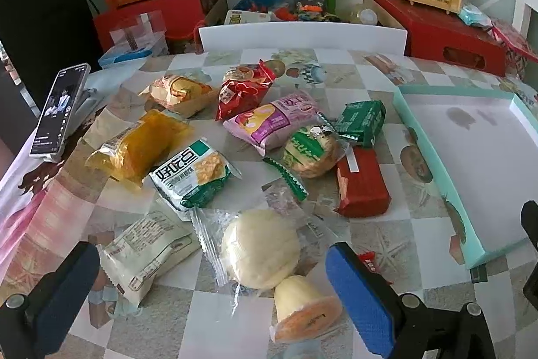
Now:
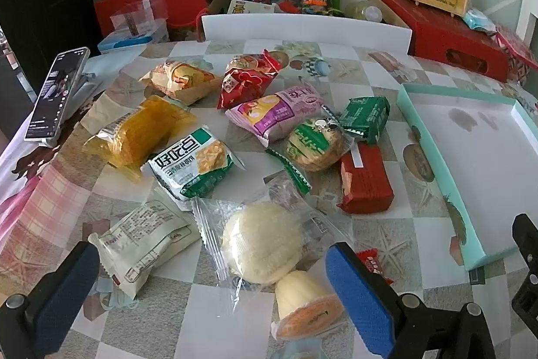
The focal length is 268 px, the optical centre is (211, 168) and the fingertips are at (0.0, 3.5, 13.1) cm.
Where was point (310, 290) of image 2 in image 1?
[305, 293]
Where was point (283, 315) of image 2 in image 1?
[280, 318]
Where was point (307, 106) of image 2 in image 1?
[302, 114]
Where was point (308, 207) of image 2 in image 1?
[303, 213]
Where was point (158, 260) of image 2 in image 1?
[160, 269]
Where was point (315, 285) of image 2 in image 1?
[310, 288]
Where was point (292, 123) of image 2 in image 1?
[288, 131]
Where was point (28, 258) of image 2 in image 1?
[35, 269]
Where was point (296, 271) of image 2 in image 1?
[294, 276]
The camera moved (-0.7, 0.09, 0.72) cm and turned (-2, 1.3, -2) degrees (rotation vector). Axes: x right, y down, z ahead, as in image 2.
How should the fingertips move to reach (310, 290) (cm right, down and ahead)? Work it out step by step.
Match in image 1: (305, 293)
Lens distortion: too large to triangulate
Depth ≈ 14.0 cm
Right of the camera ≈ 5.9 cm
Down from the camera ≈ 7.3 cm
Offset = (right, down, depth) − fingertips = (5.9, 7.3, 14.0) − (0.0, 3.5, 13.1) = (5.9, 3.8, 0.9) cm
Between the fingers? no
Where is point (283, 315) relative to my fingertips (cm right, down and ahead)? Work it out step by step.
Match in image 1: (280, 318)
Lens distortion: large, but it has little effect on this depth
Corrected for the turn = (280, 318) rotated by (2, -1.3, 2) degrees = (267, 307)
Shift in x = 267 − 283 = -16 px
Pixels from centre = 267 − 211 = 56 px
Depth = (focal length × move right − pixels from centre × move ahead) ÷ shift = (268 × (-0.7) − 56 × 0.72) ÷ (-16) = (-187.6 − 40.32) ÷ (-16) = -227.92 ÷ (-16) = 14.2 cm
Right of the camera ≈ 4.4 cm
Down from the camera ≈ 9.0 cm
Offset = (right, down, depth) − fingertips = (4.4, 9.0, 14.2) − (0.0, 3.5, 13.1) = (4.4, 5.5, 1.1) cm
Between the fingers? no
